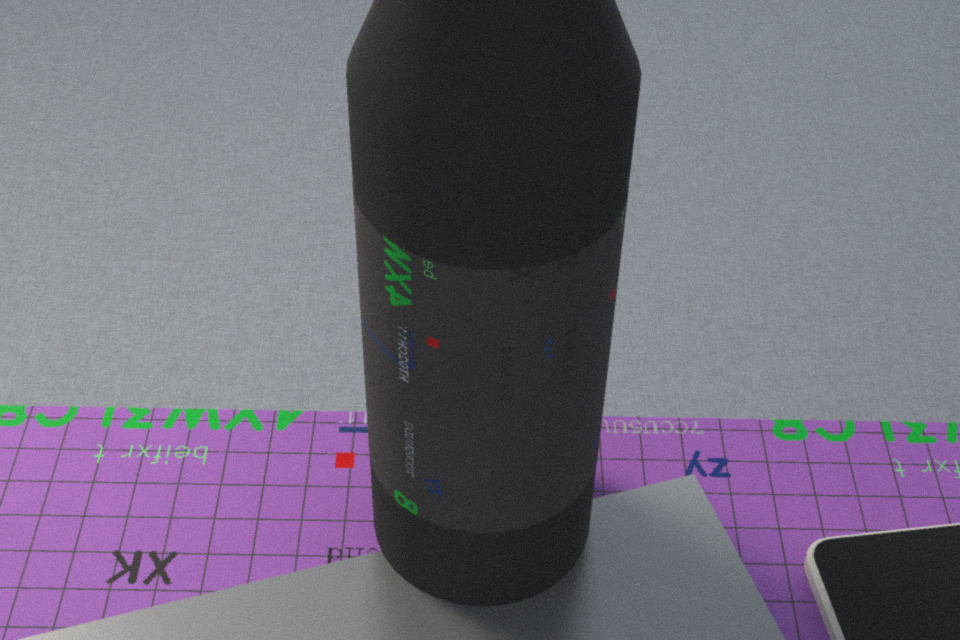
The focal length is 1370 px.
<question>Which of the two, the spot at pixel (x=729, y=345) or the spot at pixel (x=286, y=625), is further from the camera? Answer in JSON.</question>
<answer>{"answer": "spot at pixel (x=729, y=345)"}</answer>
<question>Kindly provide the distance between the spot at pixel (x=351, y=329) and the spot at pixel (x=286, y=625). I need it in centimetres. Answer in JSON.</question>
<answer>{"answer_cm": 144.4}</answer>
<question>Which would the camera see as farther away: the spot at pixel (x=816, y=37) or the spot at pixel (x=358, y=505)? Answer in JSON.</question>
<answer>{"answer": "spot at pixel (x=816, y=37)"}</answer>
